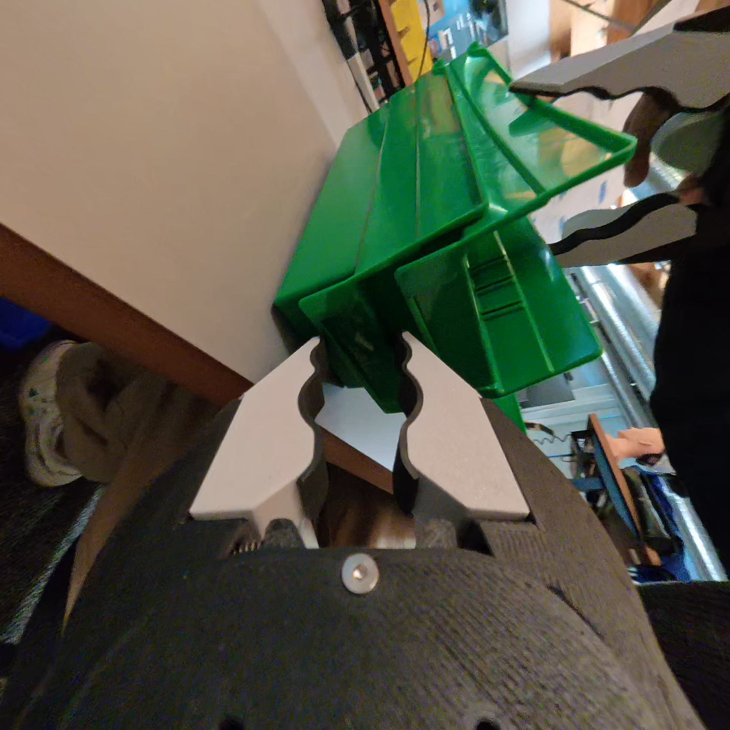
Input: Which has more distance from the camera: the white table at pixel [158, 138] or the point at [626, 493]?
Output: The more distant is the point at [626, 493].
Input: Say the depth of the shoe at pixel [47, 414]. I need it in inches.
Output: The camera is 22.8 in from the shoe at pixel [47, 414].
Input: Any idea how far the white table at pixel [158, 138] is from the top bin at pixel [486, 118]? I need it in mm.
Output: That's roughly 150 mm.
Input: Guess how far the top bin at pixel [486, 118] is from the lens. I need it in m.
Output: Depth: 0.155 m.
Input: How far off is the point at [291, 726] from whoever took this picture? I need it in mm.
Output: Somewhere near 37 mm.
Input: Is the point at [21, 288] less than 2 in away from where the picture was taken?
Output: no
